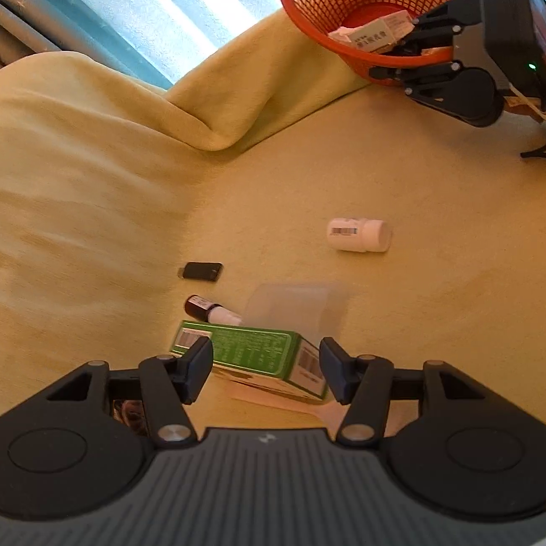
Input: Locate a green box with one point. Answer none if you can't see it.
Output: <250, 357>
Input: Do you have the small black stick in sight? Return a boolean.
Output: True
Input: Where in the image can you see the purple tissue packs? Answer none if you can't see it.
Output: none
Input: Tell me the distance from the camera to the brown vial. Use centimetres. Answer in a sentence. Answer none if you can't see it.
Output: Seen from the camera, the brown vial lies at a depth of 28.5 cm.
